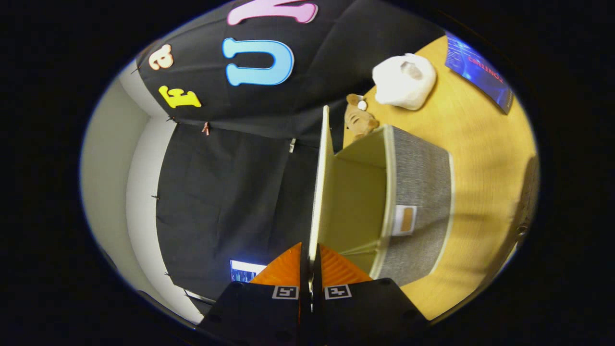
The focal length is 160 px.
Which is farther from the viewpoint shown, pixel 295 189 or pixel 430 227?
pixel 295 189

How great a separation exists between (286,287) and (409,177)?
18.1 centimetres

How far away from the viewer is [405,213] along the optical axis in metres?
0.15

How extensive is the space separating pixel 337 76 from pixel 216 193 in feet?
3.66

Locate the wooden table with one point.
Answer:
[480, 158]

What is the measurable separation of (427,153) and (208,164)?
1.29 metres

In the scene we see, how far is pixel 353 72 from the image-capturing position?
0.47 meters

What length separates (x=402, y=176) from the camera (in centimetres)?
16.4

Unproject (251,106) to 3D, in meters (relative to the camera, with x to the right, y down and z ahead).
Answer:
(-0.362, -0.502, 0.807)

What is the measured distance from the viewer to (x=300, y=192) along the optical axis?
1.06 metres

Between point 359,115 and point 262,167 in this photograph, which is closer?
point 359,115

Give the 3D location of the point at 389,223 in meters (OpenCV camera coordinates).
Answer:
(0.085, 0.055, 0.151)

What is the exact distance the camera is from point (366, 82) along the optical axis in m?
0.52

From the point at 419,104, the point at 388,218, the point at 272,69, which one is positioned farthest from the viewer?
the point at 272,69

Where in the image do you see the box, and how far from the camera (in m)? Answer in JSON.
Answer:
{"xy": [423, 192], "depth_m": 0.168}

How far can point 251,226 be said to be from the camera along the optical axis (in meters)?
0.98

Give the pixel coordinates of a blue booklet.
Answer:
(477, 72)

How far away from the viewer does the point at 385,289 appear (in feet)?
0.18

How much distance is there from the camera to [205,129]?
1.05m

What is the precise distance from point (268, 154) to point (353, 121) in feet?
2.36
